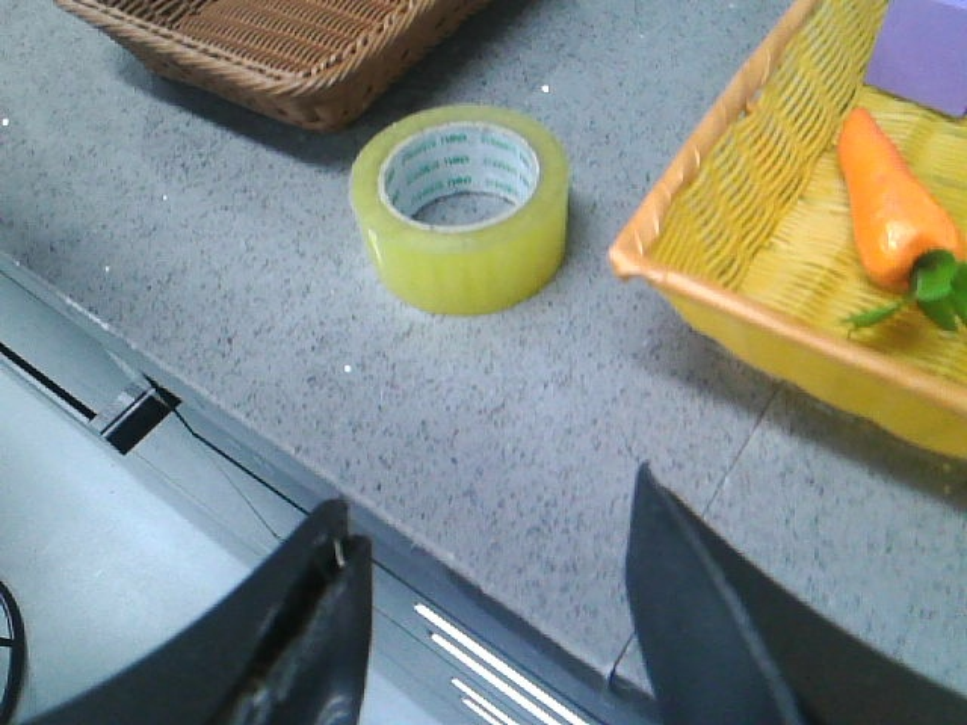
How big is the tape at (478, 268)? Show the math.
Physical size ≈ 10.5 cm
Edge pixels: (354, 209), (565, 209)
Apparent size = 565 - 354 = 211 px
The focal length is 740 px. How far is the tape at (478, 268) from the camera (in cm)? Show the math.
Distance from the camera = focal length * physical size / apparent size = 740 * 10.5 / 211 = 36.8 cm
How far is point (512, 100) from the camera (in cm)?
48.7
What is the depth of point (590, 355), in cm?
36.4
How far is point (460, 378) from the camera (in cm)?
36.2
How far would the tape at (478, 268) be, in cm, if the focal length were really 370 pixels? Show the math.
Distance from the camera = focal length * physical size / apparent size = 370 * 10.5 / 211 = 18.4 cm
